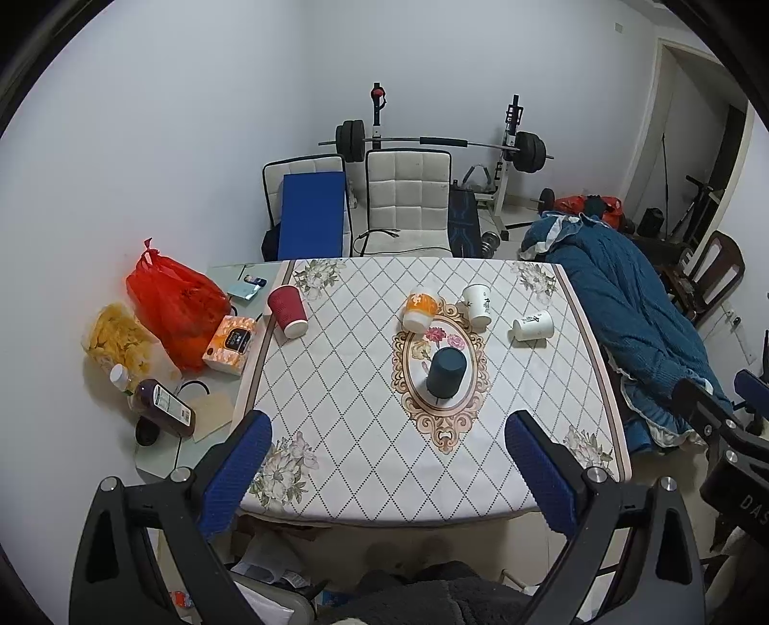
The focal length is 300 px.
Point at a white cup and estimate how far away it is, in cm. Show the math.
Location: (477, 304)
Edges: (475, 283), (478, 332)
Apparent span = √((478 - 475)² + (332 - 283)²) = 49 px
Actual span ≈ 11.7 cm
Depth = focal length × actual span / apparent span = 300 × 11.7 / 49 = 71.6 cm
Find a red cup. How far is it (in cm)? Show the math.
Location: (287, 311)
Edges: (279, 286), (296, 338)
Apparent span = √((296 - 279)² + (338 - 286)²) = 55 px
Actual span ≈ 13.0 cm
Depth = focal length × actual span / apparent span = 300 × 13.0 / 55 = 70.9 cm
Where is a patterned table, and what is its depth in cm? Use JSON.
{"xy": [346, 433], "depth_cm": 53.9}
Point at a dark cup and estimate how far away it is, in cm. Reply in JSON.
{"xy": [447, 373], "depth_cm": 51.0}
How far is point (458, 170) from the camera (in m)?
2.146
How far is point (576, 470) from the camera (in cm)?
7.0
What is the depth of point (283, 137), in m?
1.313
